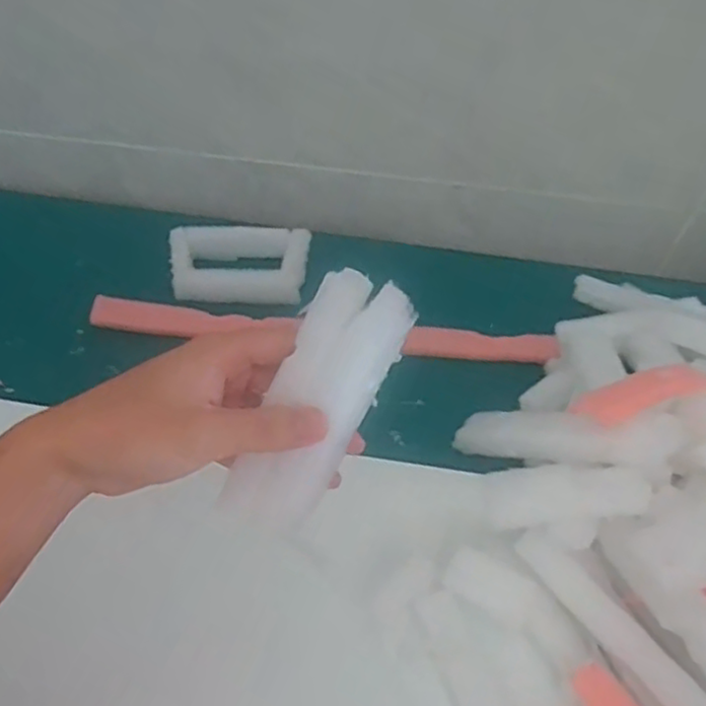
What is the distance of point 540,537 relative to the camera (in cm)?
45.4

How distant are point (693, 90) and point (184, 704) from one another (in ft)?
2.157

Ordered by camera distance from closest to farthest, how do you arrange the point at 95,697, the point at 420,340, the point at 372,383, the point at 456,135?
the point at 372,383, the point at 95,697, the point at 420,340, the point at 456,135

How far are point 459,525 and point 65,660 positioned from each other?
292mm

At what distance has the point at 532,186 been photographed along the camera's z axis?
2.400 ft

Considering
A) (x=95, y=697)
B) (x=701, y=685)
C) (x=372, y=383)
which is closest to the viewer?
(x=372, y=383)

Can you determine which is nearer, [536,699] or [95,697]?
[536,699]

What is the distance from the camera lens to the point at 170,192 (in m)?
0.758

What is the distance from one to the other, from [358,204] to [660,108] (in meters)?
0.293

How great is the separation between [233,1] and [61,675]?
556mm

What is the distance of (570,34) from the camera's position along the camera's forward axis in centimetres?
63.7

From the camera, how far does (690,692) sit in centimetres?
40.8

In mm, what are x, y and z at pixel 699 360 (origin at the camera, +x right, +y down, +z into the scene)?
(261, 6, 559)

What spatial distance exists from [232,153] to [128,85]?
12.0 cm

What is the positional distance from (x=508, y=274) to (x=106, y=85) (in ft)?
1.426

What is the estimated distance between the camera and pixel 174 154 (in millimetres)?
725

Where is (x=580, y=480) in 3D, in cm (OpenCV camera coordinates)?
(14.0, 7.9, 45.1)

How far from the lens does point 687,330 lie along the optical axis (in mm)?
572

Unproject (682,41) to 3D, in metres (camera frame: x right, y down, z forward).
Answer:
(0.278, -0.266, 0.629)

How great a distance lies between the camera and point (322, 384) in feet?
1.049

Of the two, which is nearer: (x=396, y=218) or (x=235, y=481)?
(x=235, y=481)

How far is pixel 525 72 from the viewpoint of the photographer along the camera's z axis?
661mm

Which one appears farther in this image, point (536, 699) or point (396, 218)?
point (396, 218)
